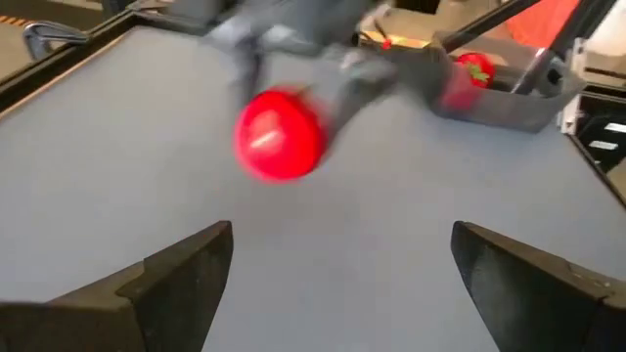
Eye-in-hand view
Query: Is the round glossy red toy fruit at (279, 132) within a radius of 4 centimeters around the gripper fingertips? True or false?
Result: False.
